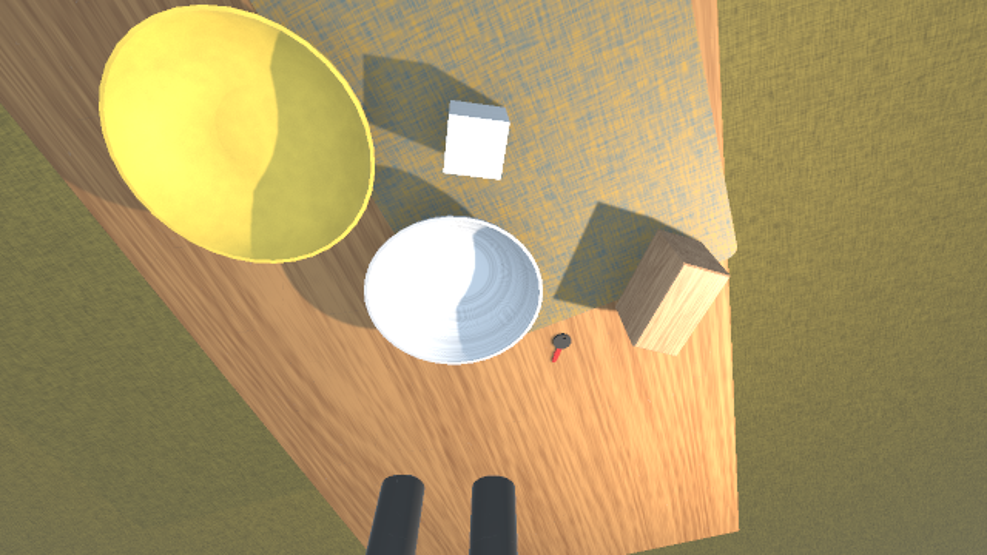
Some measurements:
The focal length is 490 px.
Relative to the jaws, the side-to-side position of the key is 0.08 meters to the right.
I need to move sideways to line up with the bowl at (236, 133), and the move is 0.20 meters to the left.
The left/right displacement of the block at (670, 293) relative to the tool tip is 0.17 meters to the right.
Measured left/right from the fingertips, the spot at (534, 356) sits 0.06 meters to the right.
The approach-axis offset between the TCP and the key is 0.35 meters.
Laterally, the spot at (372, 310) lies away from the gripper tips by 0.10 meters to the left.
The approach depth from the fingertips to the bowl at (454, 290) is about 0.33 meters.
